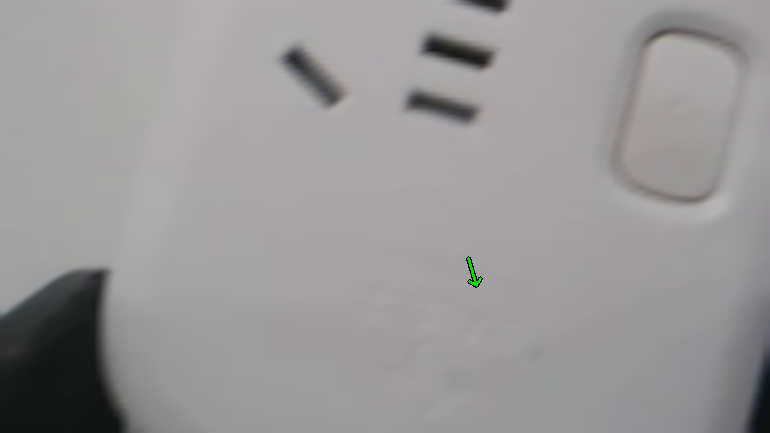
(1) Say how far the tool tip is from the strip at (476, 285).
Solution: 1.8 centimetres.
